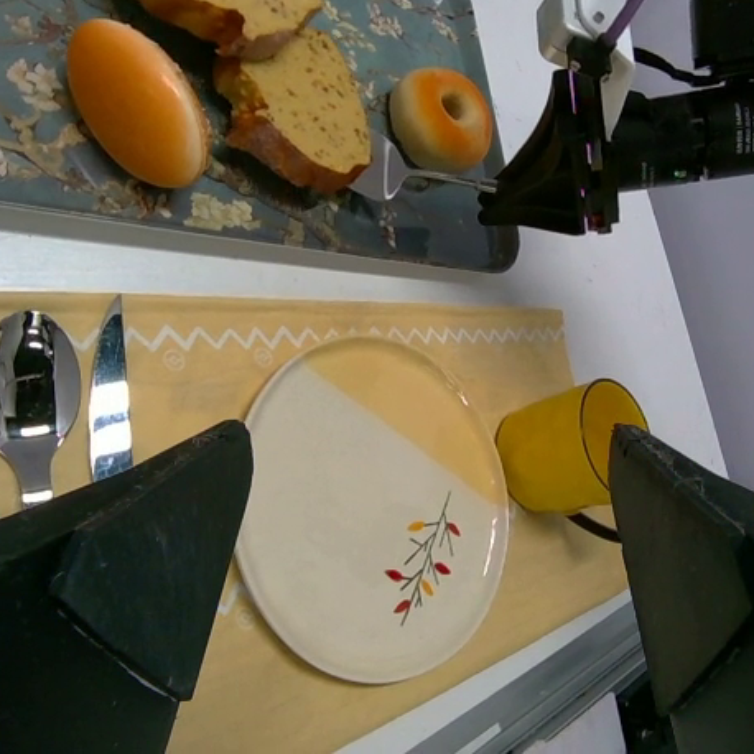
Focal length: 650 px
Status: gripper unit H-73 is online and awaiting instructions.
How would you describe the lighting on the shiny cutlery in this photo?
Bright, with strong reflections.

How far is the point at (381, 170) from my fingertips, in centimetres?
33.6 cm.

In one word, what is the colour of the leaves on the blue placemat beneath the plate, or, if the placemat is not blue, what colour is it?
Yellow

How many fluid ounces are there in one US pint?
There are 16 US fluid ounces in one US pint.

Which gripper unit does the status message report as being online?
The status message reports that unit H-73 is online.

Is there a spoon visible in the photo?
Yes, on the left side.

